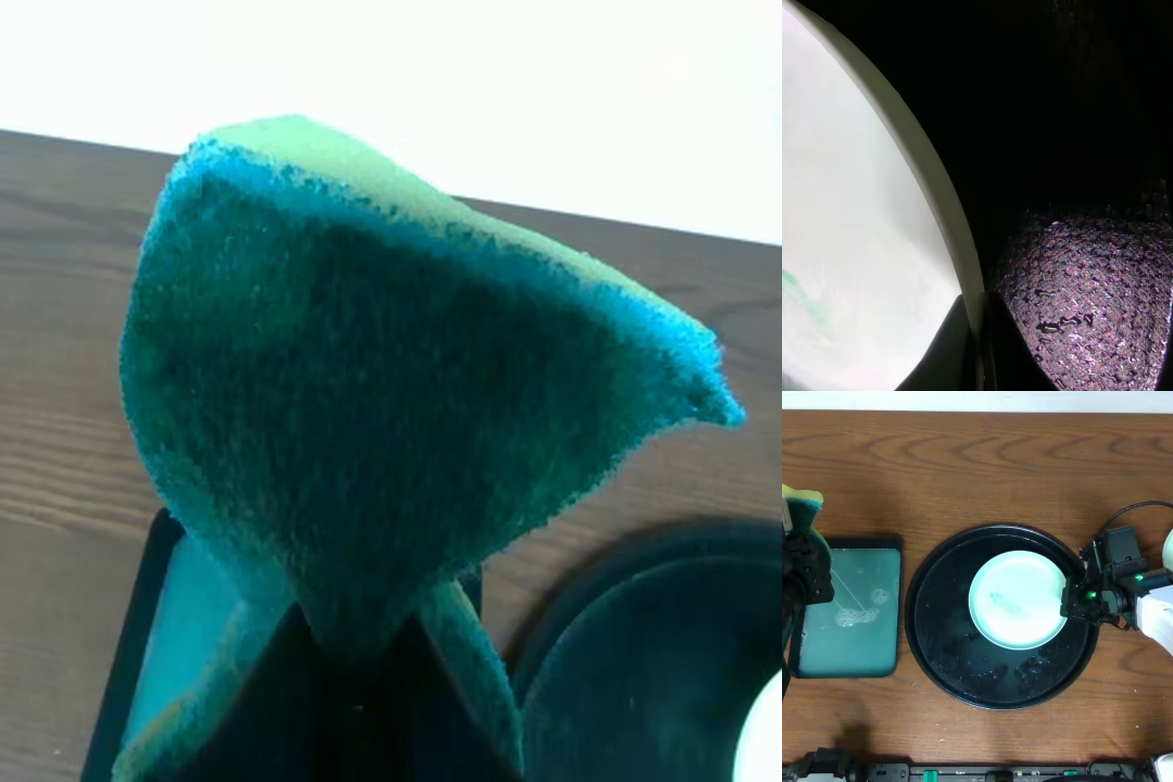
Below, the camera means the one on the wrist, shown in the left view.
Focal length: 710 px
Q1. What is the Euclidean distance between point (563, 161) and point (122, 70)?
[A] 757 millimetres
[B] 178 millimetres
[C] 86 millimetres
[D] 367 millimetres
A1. [D] 367 millimetres

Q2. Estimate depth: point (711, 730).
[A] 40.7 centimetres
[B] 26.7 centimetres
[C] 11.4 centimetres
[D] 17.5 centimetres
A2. [A] 40.7 centimetres

